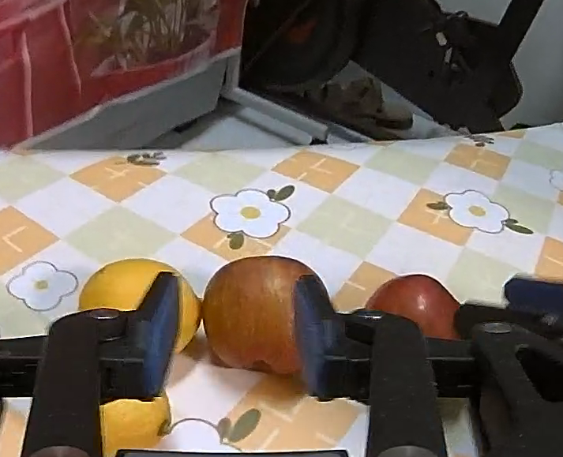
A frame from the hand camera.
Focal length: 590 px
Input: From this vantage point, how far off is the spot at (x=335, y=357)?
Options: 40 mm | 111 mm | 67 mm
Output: 111 mm
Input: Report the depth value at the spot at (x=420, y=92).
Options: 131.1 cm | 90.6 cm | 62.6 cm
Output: 131.1 cm
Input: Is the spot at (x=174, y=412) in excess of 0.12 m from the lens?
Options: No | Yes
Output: Yes
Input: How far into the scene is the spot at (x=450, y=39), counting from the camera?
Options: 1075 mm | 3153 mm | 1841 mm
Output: 1075 mm
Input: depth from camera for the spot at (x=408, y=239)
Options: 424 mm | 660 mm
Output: 424 mm
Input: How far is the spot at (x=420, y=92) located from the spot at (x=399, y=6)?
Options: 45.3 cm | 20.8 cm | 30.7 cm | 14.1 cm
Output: 20.8 cm
